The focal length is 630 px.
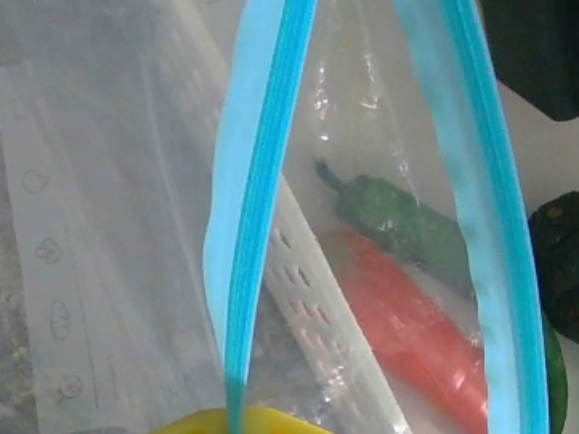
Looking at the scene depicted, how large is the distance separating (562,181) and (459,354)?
11.4cm

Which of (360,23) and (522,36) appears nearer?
(522,36)

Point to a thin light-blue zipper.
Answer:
[255,143]

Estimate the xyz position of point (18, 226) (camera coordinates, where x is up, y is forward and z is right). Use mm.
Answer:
(-4, 230, -103)

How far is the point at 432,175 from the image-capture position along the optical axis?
295mm

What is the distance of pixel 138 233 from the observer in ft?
0.811

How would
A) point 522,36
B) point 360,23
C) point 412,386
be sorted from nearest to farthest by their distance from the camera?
point 522,36
point 412,386
point 360,23

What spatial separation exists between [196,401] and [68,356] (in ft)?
0.179

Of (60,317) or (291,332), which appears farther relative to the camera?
(291,332)

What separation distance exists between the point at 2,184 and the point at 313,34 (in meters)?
0.145

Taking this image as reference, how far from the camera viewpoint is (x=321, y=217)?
26.9cm

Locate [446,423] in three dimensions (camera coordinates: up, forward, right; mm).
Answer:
(-87, 275, 66)

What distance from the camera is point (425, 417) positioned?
278 millimetres

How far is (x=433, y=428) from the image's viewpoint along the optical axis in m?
0.281

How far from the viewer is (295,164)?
269 millimetres

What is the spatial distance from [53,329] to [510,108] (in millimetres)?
234

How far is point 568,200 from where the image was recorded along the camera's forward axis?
0.941ft

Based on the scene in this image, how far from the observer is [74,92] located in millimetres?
241
